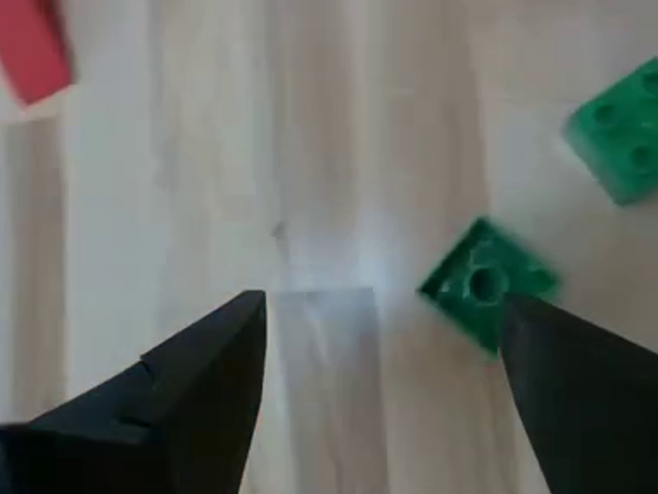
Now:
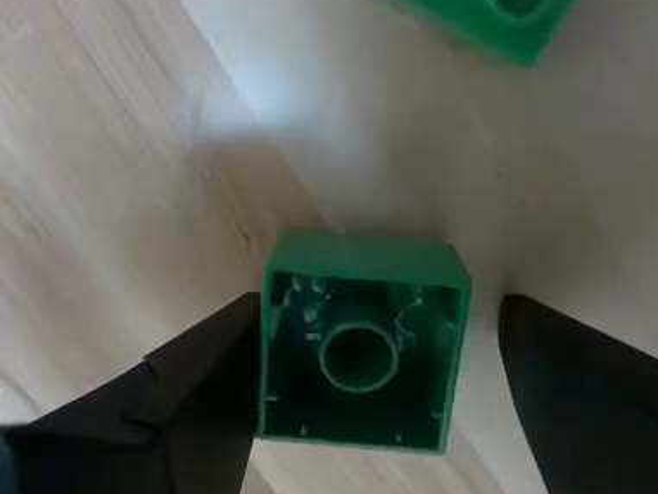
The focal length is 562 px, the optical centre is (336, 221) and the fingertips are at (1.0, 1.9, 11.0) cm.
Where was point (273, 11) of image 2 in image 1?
[521, 131]
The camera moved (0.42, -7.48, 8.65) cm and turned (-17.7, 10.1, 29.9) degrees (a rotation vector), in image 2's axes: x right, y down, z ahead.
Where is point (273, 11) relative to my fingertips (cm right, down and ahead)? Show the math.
Match in image 1: (521, 131)
Lens distortion: small
With the camera's turn undone = (521, 131) rotated by (17.7, -10.1, -29.9) degrees = (314, -114)
Parallax in y = -114 − 11 = -125 px
Pixels from centre = -114 − 221 = -335 px
Depth = (focal length × move down − pixels from centre × move ahead) / parallax = (562 × (-7.48) − (-335) × 8.65) / (-125) = (-4203.76 − (-2897.75)) / (-125) = -1306.01 / (-125) = 10.4 cm
Right of the camera = (x − centre x) × depth / focal length = (273 − 336) × 10.4 / 562 = -1.2 cm
Down from the camera = (y − centre y) × depth / focal length = (11 − 221) × 10.4 / 562 = -3.9 cm
Offset = (right, down, depth) − fingertips = (-1.2, -3.9, 10.4) − (1.0, 1.9, 11.0) = (-2.2, -5.8, -0.6) cm
Is that point where the fingertips would close? no
